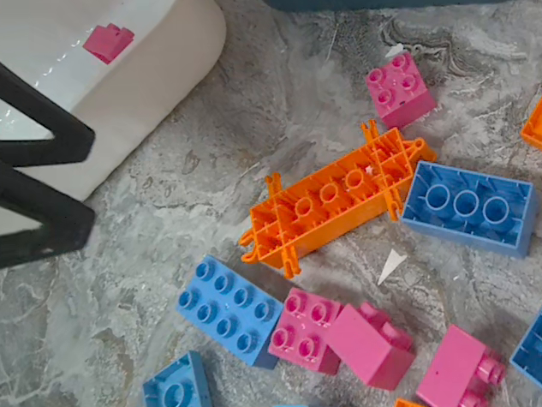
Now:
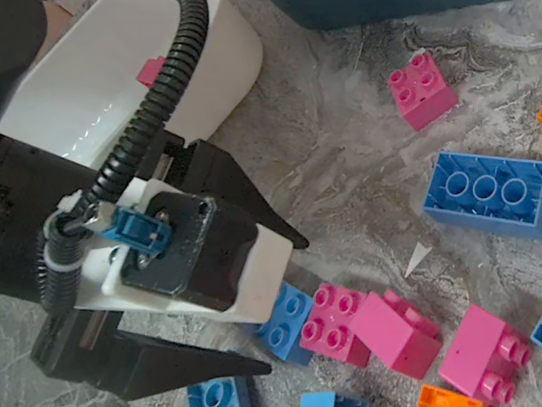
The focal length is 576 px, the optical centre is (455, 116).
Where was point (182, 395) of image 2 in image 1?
[137, 393]
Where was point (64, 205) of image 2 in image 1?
moved
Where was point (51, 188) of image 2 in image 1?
moved
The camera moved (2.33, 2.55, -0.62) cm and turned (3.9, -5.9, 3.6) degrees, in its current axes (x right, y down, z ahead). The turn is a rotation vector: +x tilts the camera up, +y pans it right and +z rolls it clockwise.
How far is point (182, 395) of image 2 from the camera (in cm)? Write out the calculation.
In image 1: (137, 393)
Lens distortion: small, but non-square pixels can throw off triangulation
Depth ≈ 33.6 cm
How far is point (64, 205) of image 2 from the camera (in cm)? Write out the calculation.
In image 1: it moved, so can't triangulate
Depth ≈ 18.8 cm
